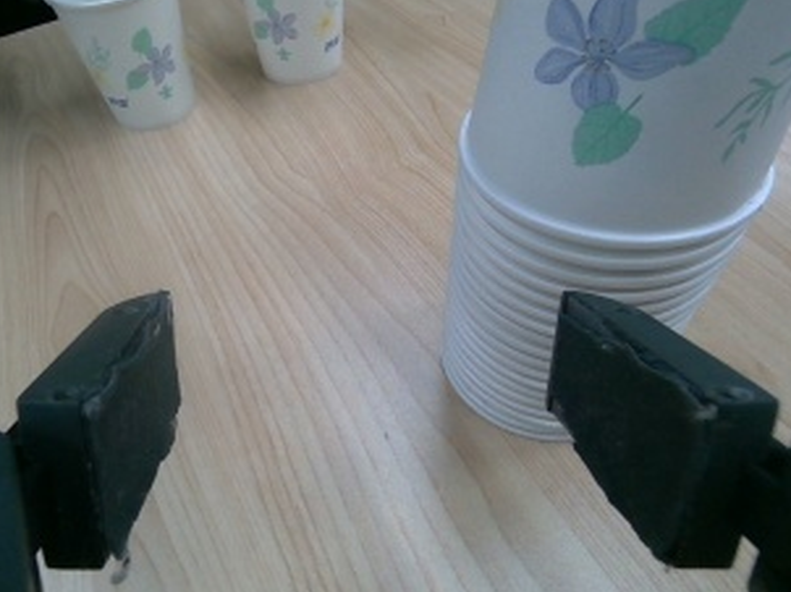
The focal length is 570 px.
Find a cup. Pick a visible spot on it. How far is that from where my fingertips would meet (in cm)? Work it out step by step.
Where the fingertips would meet: at (363, 331), depth ≈ 11.2 cm
Cup: at (294, 11), depth ≈ 32.6 cm
Ahead = object depth − fingertip depth = 32.6 − 11.2 = 21.4 cm
Right of the fingertips ≈ -2.3 cm
Down from the fingertips ≈ -17.1 cm
Straight-line distance = √(ahead² + right² + down²) = √(21.4² + (-2.3)² + (-17.1)²) = 27.5 cm
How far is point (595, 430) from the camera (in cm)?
8.8
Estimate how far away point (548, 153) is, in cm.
12.0
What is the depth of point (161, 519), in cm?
19.3
